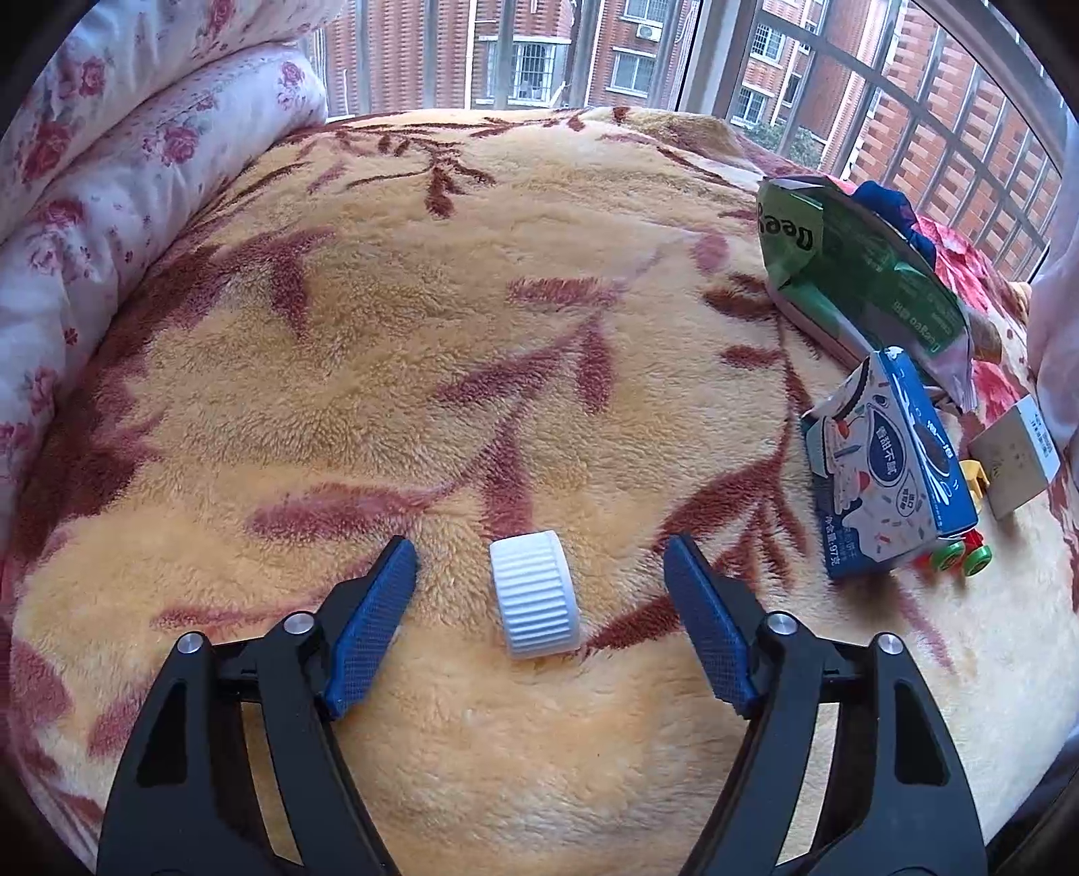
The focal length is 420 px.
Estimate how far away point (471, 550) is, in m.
0.117
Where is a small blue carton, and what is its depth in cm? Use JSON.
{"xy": [884, 472], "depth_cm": 10.4}
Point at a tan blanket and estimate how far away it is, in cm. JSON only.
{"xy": [431, 350], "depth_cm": 14.9}
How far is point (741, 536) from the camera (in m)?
0.127
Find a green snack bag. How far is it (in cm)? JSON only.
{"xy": [857, 284], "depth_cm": 17.5}
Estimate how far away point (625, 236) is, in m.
0.207
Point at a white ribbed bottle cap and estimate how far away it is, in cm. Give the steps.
Pixel: (535, 592)
Opposite edges: (497, 603), (573, 587)
Apparent size = √((573 − 497)² + (603 − 587)²) = 78 px
Real size ≈ 1.7 cm
Distance = focal length × real size ÷ apparent size = 420 × 1.7 ÷ 78 = 9.2 cm
